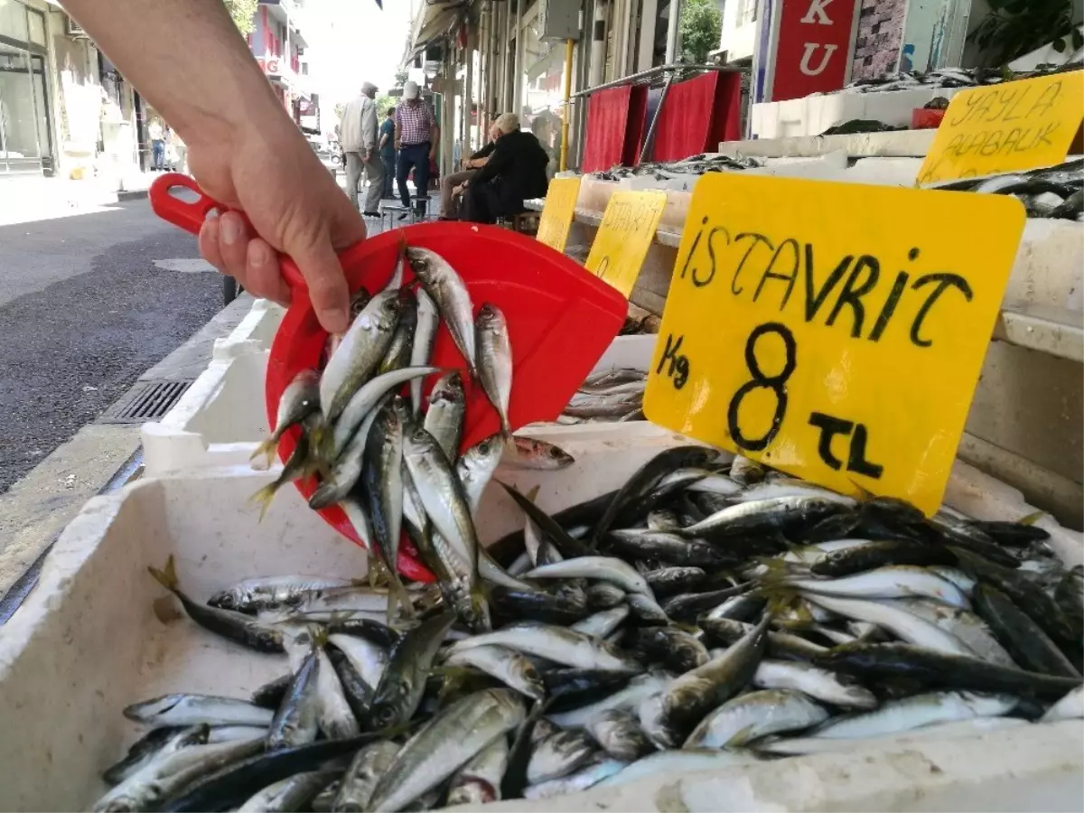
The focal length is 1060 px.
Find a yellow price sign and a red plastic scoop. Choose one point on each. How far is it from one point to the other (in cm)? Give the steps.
Yellow price sign: at (833, 327), depth ≈ 70.8 cm
Red plastic scoop: at (489, 272), depth ≈ 77.2 cm
Difference in the image plane ≈ 23.8 cm
Depth difference = 77.2 - 70.8 = 6.4 cm
Distance = √(difference in the image plane² + depth difference²) = √(23.8² + 6.4²) = 24.6 cm
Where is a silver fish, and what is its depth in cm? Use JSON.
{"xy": [917, 714], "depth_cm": 54.2}
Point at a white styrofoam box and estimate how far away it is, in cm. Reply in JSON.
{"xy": [839, 112], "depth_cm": 153.8}
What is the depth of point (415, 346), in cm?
72.1
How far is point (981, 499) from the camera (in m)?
0.726
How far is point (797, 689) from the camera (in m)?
0.562
